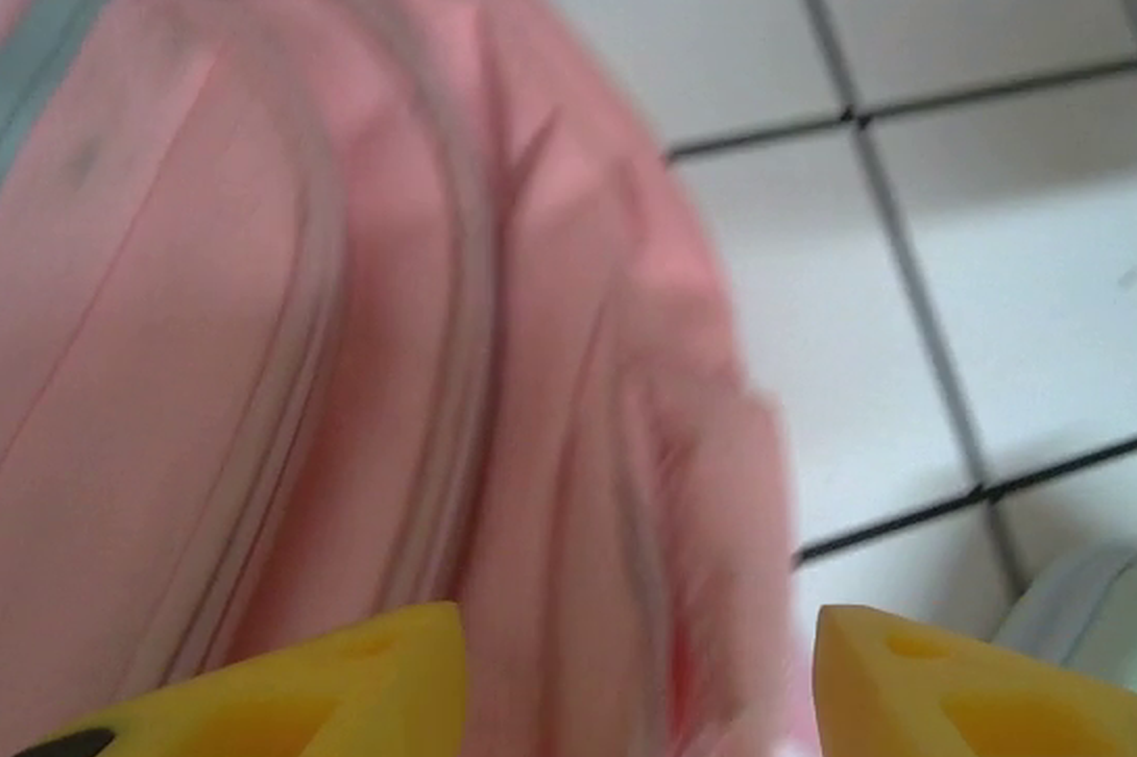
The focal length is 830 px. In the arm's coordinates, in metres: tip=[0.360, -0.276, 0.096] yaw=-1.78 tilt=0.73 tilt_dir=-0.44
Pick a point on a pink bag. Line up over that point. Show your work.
Pink bag: at (347, 326)
Spot straight below the gripper: (562, 604)
Error right in the picture ~ -0.046 m
Error up in the picture ~ 0.057 m
Picture right, in the arm's axes = (cos(yaw), sin(yaw)) = (cos(-1.78), sin(-1.78)) = (-0.208, -0.978)
Picture up, in the arm's axes = (-sin(yaw), cos(yaw)) = (0.978, -0.208)
Move = error right * picture right + error up * picture up = -0.046 * (-0.208, -0.978) + 0.057 * (0.978, -0.208) = (0.065, 0.033) m
New position = tip + move = (0.360, -0.276) + (0.065, 0.033) = (0.425, -0.243) m
Distance to move = sqrt(0.065**2 + 0.033**2) = 0.073 m
Already lined up (within 0.02 m)? 0.073 >= 0.02, so no
